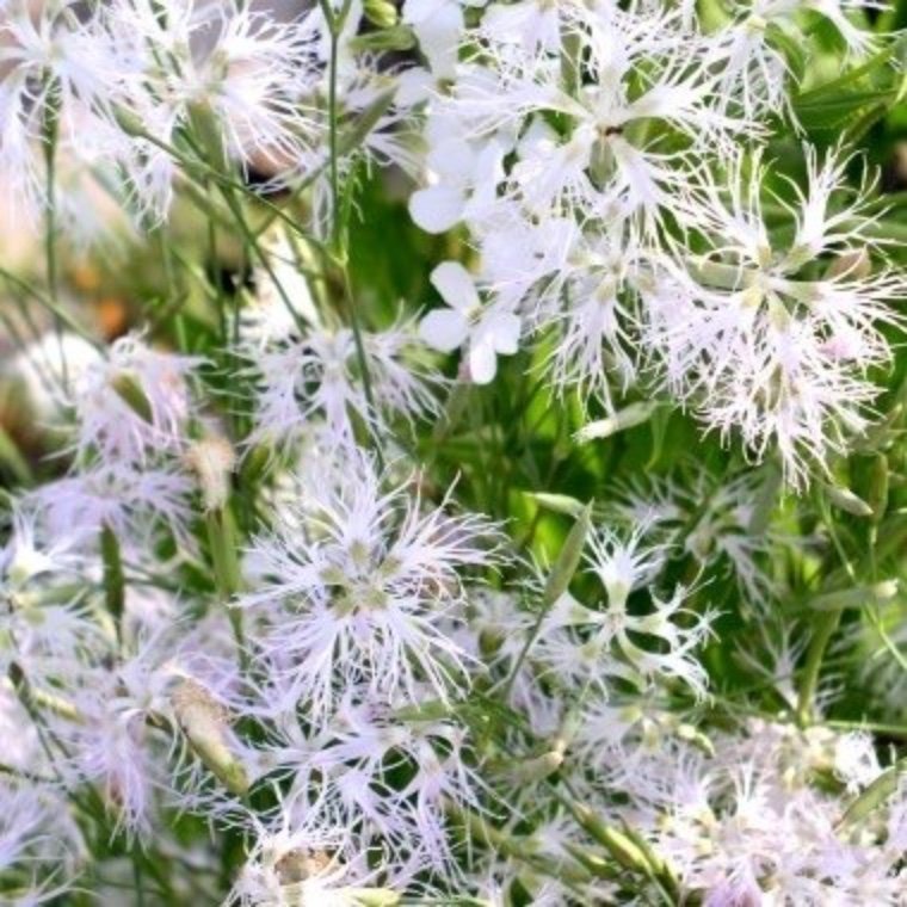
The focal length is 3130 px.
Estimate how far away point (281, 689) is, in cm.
50.4
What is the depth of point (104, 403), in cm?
55.6
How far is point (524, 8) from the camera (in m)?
0.477
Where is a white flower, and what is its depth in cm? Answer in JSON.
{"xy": [363, 591], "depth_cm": 48.9}
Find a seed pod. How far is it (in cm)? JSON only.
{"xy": [208, 734], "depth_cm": 47.0}
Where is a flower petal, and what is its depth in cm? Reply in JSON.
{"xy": [437, 208], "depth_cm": 50.2}
